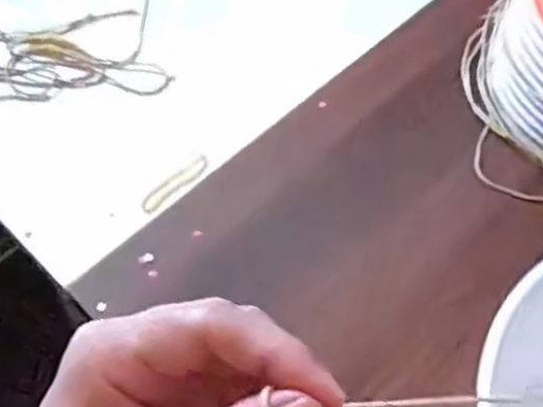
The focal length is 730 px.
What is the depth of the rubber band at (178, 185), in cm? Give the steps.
Edge pixels: (142, 212), (207, 158)
True size ~ 5.3 cm
Size in the image = sqrt((207 - 142)**2 + (212 - 158)**2) = 85 px
Depth = focal length * true size / size in the image = 730 * 5.3 / 85 = 45.5 cm
